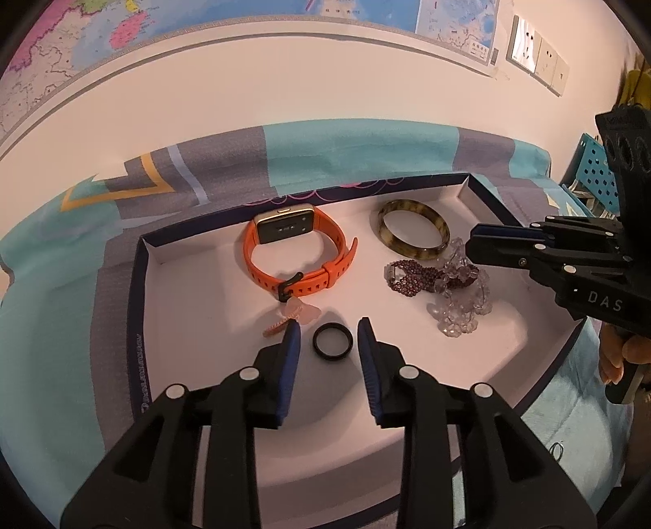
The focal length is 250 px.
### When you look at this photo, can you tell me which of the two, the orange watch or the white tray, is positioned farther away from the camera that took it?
The orange watch.

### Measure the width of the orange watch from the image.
Roughly 6.7 centimeters.

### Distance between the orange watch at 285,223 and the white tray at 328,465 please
Roughly 14.9 centimeters.

